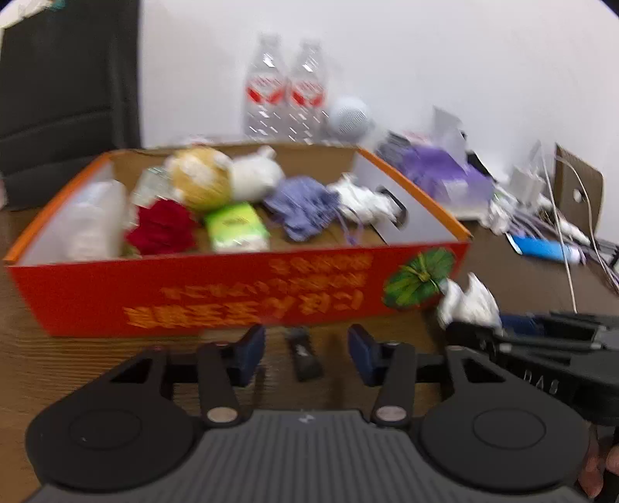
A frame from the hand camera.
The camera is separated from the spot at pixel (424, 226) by 0.239 meters.
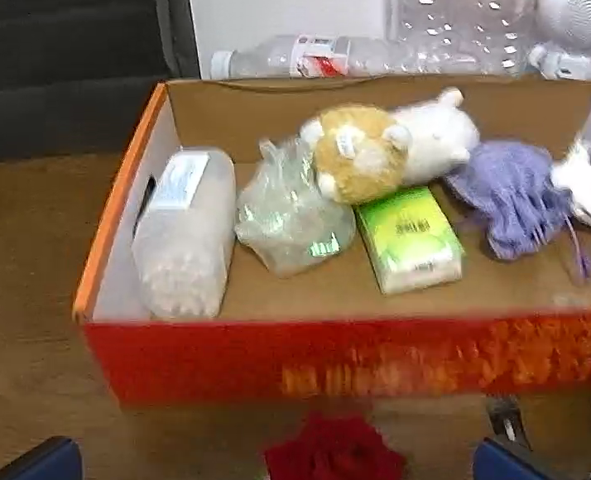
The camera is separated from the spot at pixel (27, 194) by 0.456 meters.
